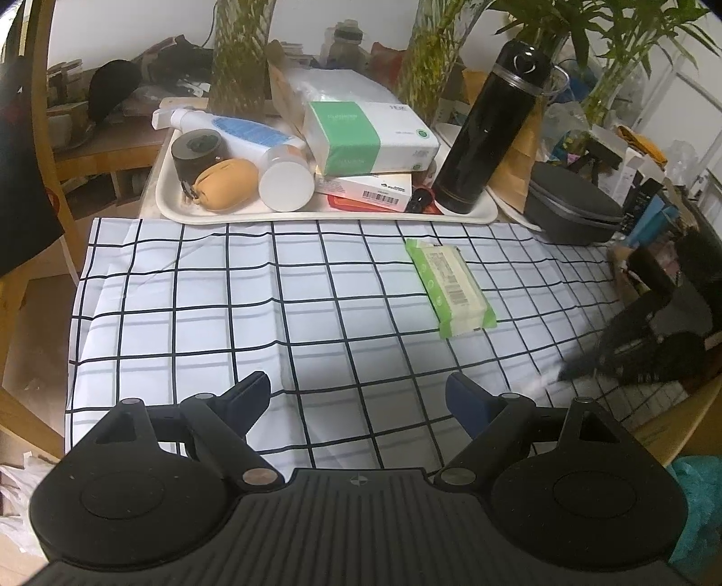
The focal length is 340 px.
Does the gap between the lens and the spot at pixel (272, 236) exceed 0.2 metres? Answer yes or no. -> yes
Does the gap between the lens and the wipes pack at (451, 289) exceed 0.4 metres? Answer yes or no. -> no
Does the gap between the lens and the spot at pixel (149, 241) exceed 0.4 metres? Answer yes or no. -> no
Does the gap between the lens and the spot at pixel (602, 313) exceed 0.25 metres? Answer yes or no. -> yes
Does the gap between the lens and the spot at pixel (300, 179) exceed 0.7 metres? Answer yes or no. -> no
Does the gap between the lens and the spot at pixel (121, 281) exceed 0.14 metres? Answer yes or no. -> yes
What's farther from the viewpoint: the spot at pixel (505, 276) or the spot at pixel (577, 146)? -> I think the spot at pixel (577, 146).
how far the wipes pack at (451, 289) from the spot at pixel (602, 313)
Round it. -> It comes to 0.28 metres.
